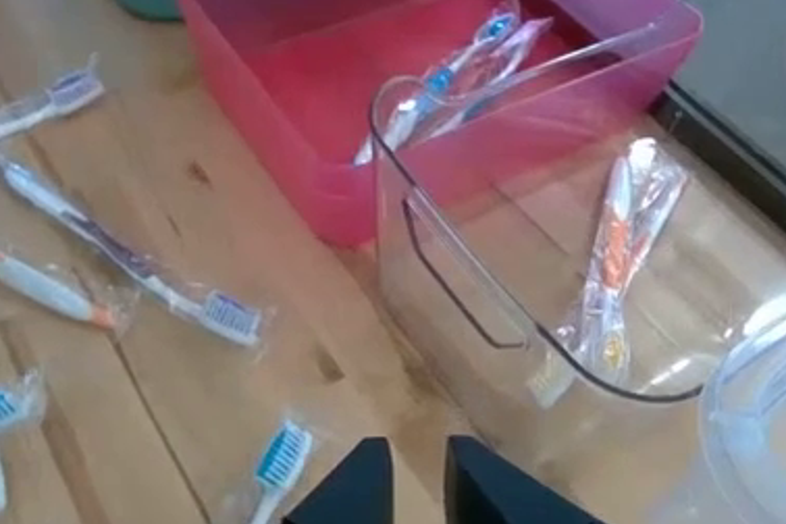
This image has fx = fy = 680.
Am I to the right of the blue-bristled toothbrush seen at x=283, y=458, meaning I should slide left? Yes
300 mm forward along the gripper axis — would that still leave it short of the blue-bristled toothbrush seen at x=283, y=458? No
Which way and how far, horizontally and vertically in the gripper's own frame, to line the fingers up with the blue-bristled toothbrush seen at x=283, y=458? 46 mm to the left, 85 mm down
